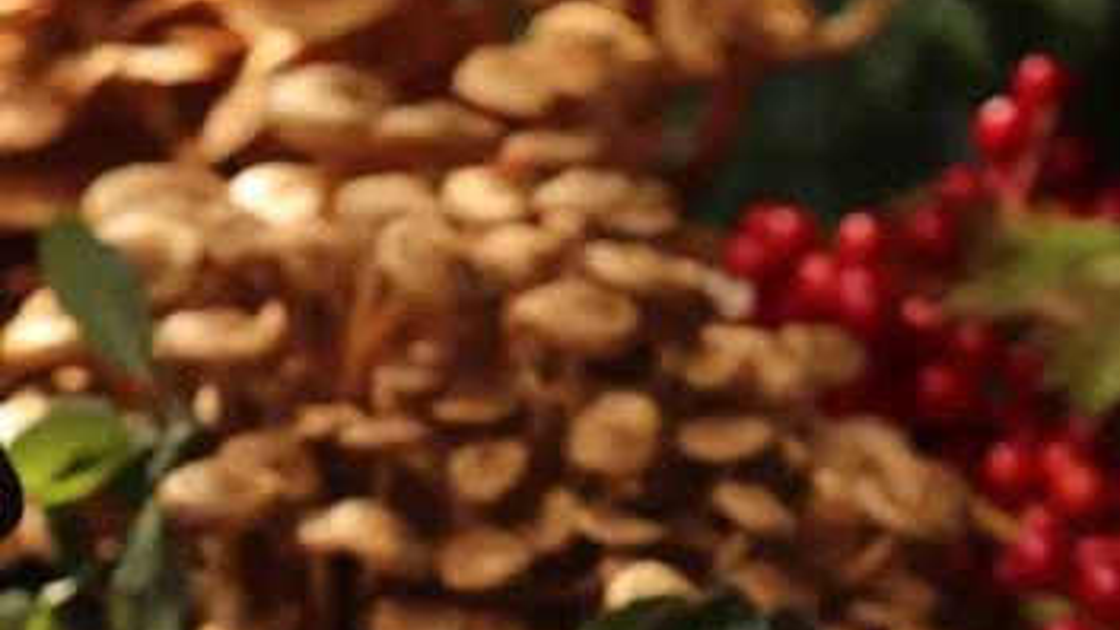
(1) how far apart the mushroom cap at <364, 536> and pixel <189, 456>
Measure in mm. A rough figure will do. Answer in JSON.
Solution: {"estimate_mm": 51}
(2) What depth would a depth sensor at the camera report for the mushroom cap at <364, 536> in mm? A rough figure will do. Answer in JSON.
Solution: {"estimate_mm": 852}
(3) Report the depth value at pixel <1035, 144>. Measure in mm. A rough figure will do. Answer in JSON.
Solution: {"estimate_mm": 981}
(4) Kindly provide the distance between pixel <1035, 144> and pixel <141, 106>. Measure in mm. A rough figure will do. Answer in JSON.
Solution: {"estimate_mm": 212}
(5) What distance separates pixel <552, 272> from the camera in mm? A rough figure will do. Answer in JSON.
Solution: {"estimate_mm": 873}
